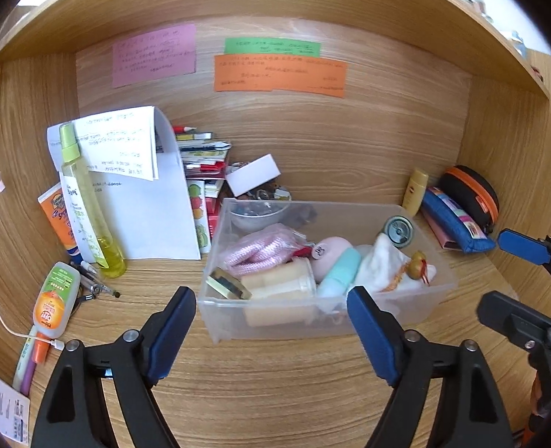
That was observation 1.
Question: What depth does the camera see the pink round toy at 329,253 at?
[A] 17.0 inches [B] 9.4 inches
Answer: B

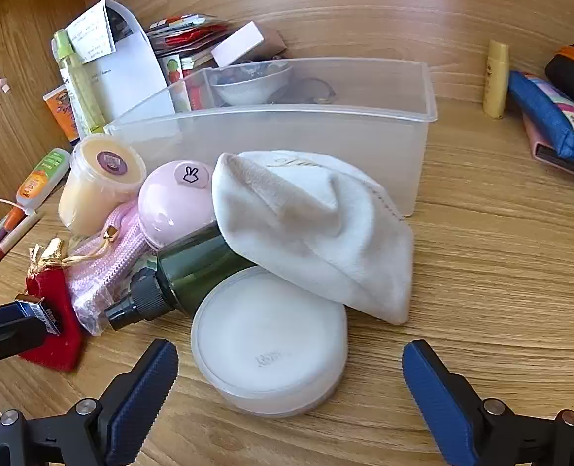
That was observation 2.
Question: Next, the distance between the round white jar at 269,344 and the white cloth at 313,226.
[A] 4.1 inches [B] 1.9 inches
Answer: B

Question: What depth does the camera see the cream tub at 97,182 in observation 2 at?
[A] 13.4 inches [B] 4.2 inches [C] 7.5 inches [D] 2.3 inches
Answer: C

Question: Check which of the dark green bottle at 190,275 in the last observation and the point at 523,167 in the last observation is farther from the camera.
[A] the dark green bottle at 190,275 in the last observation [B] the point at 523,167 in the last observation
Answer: B

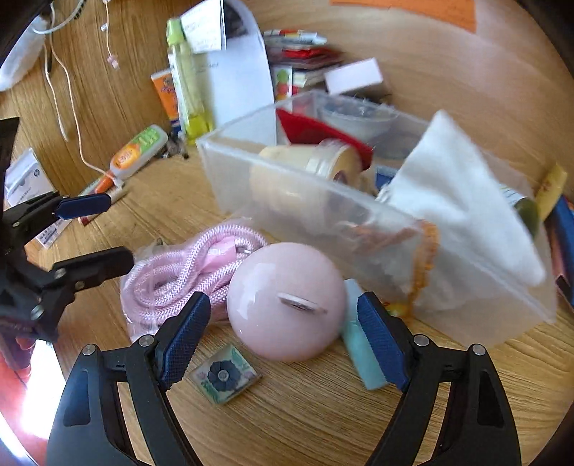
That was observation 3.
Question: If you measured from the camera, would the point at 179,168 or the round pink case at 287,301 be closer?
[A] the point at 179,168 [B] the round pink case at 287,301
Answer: B

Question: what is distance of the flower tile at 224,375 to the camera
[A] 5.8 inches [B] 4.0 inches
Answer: B

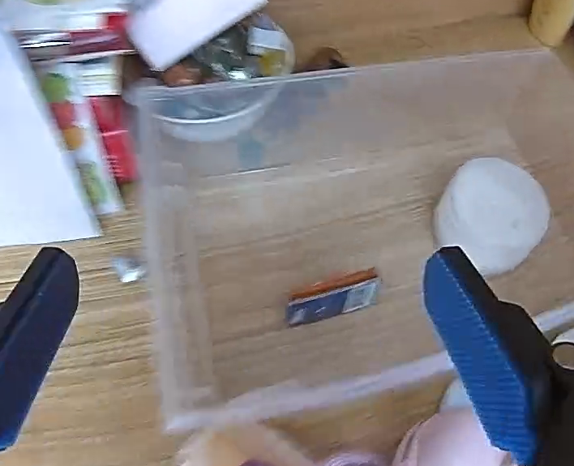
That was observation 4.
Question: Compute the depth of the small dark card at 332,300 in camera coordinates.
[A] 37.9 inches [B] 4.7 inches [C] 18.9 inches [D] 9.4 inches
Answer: D

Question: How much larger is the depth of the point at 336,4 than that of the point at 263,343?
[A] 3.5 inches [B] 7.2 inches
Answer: A

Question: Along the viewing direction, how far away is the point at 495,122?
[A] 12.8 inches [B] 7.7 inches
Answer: A

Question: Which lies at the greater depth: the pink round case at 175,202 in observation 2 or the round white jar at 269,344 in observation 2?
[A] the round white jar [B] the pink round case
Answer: B

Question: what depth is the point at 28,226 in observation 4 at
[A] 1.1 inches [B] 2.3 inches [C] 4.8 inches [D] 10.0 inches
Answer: D

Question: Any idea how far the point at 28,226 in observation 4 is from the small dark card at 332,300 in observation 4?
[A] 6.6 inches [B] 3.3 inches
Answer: A

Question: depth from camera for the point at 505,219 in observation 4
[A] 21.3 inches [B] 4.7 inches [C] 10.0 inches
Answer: C

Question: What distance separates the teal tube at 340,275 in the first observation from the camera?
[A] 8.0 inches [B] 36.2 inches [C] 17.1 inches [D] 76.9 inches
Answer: A

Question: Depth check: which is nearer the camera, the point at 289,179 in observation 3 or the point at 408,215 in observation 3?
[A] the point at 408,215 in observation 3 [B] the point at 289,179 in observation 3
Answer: A

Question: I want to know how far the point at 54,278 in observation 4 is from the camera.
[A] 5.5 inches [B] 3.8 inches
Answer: B

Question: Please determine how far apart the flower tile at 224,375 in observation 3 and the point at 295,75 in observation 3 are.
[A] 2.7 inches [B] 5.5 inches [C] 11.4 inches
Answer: C

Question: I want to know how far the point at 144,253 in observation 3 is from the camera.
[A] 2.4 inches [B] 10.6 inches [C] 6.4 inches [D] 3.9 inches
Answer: C

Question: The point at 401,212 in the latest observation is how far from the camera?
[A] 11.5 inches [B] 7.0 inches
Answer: A

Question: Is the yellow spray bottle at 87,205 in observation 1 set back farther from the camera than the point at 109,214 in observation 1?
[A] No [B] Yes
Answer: A

